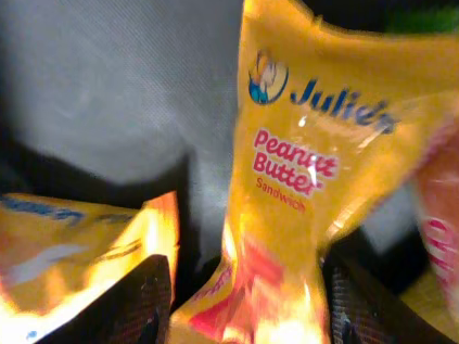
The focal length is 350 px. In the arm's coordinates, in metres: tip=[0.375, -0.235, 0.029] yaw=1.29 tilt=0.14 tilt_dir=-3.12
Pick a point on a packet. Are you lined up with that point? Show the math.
Packet: at (352, 96)
Spot straight below the gripper: (244, 274)
Gap right in the picture ~ 0.022 m
Gap up in the picture ~ 0.050 m
Picture right, in the arm's axes = (cos(yaw), sin(yaw)) = (cos(1.29), sin(1.29)) = (0.277, 0.961)
Picture up, in the arm's axes = (-sin(yaw), cos(yaw)) = (-0.961, 0.277)
Move = gap right * picture right + gap up * picture up = 0.022 * (0.277, 0.961) + 0.050 * (-0.961, 0.277) = (-0.042, 0.035) m
Goal = tip + move = (0.375, -0.235) + (-0.042, 0.035) = (0.333, -0.200) m
Distance to move = sqrt((-0.042)**2 + 0.035**2) = 0.055 m
Lined up (within 0.02 m)? 0.055 >= 0.02, so no
